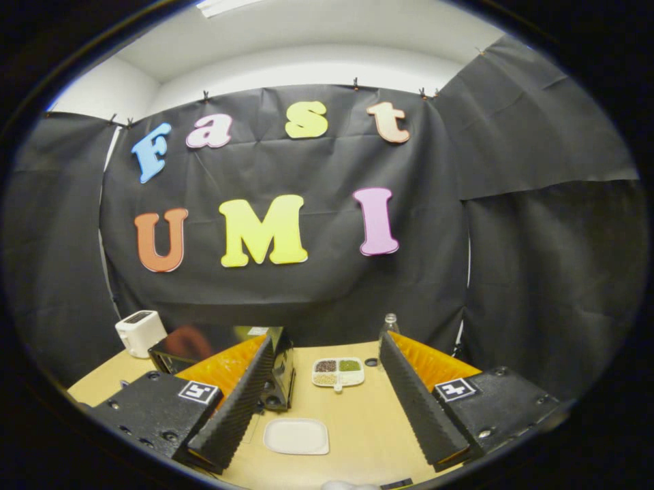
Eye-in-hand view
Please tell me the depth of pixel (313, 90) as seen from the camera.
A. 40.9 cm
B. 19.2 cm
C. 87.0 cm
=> C
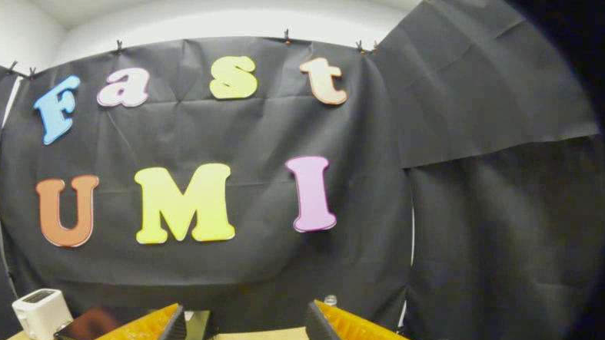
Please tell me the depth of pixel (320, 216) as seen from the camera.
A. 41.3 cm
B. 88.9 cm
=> B
